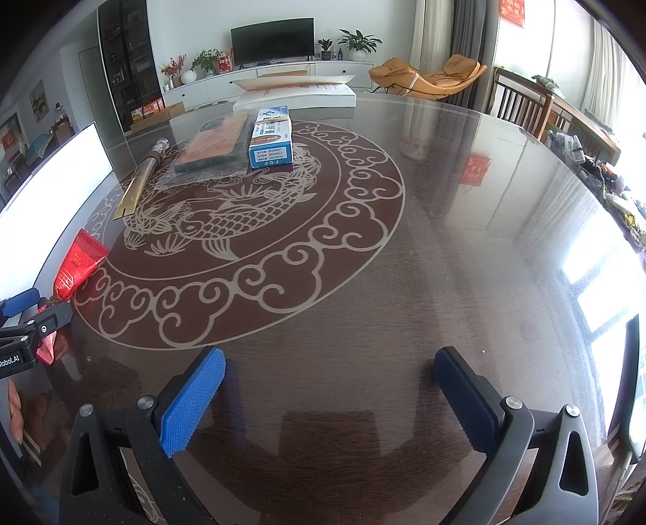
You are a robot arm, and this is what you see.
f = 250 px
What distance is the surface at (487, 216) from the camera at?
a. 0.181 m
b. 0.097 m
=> a.
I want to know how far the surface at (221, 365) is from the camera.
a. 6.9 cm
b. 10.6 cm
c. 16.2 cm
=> b.
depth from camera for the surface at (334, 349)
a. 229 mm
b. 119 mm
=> b.
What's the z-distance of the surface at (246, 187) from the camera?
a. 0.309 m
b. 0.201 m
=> b.
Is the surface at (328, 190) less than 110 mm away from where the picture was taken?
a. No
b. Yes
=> a.
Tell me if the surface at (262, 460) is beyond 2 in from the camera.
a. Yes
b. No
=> a.
